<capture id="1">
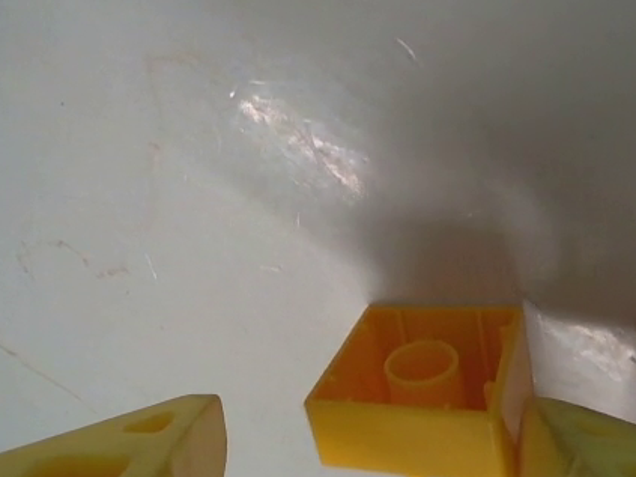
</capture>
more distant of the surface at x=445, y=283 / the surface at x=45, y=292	surface at x=45, y=292
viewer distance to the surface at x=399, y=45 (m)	0.097
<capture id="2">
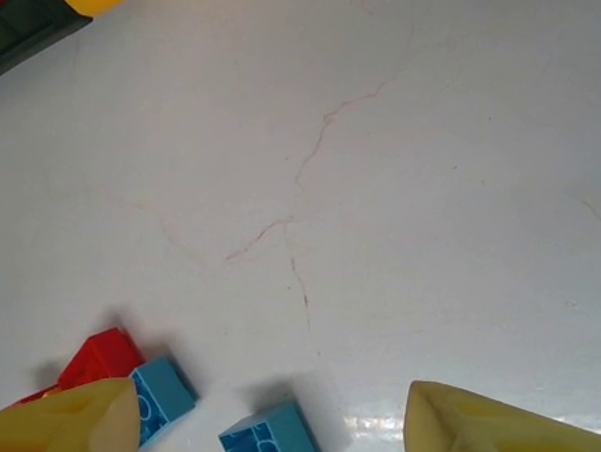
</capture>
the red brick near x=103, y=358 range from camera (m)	0.280
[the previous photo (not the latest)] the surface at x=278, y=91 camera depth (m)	0.110
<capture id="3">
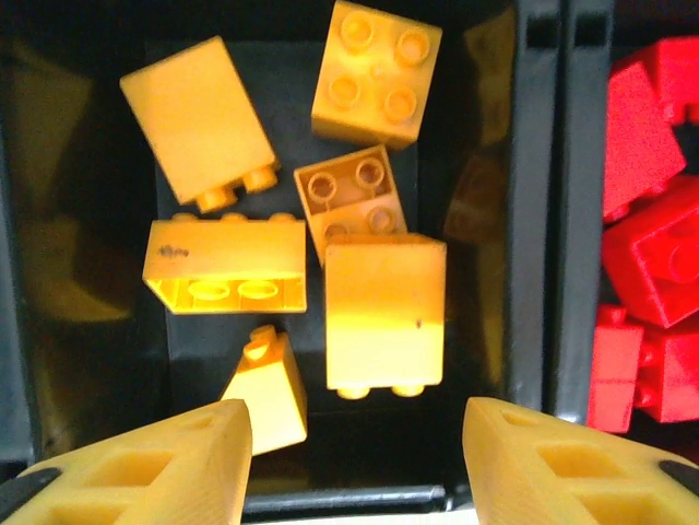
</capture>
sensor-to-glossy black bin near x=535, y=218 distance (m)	0.092
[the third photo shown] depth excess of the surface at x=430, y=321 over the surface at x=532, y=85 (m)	0.028
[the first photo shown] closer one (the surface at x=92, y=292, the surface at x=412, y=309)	surface at x=412, y=309
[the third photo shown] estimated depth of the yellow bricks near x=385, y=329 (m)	0.117
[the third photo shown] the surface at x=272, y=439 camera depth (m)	0.142
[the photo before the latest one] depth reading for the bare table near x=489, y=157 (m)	0.183
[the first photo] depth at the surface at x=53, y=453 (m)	0.076
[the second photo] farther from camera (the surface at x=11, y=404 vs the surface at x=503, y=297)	surface at x=11, y=404
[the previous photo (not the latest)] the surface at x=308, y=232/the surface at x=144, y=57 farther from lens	surface at x=144, y=57
